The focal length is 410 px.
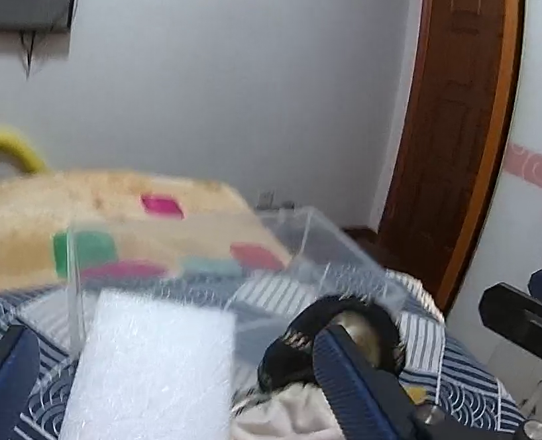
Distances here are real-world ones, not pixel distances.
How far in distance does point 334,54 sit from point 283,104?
0.411 m

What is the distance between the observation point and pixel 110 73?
4.739 feet

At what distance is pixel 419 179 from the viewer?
228.1cm

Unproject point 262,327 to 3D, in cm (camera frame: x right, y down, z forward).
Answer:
(-0.4, 7.2, 26.7)

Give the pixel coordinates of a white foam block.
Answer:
[150, 405]

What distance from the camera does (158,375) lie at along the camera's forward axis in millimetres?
179

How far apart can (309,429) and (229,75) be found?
169.9cm

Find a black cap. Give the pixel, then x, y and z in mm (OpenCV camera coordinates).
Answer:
(295, 352), at (17, 81, 243)

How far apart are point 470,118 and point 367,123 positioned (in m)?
0.624

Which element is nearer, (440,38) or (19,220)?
(19,220)

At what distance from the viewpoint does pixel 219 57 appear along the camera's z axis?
1.671 meters

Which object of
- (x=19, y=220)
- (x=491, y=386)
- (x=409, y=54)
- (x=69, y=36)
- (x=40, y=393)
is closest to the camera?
(x=40, y=393)

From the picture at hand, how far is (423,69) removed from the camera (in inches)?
86.29

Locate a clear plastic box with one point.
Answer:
(308, 259)

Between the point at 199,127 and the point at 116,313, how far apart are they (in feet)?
5.345

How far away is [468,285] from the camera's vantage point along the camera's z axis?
1386 millimetres

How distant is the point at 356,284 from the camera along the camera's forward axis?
36.9 cm

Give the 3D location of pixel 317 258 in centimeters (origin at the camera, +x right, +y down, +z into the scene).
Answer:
(5.0, 4.0, 43.0)

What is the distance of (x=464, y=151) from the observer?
2.001 metres

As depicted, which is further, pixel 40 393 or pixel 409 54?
pixel 409 54

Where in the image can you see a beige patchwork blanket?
(112, 214)
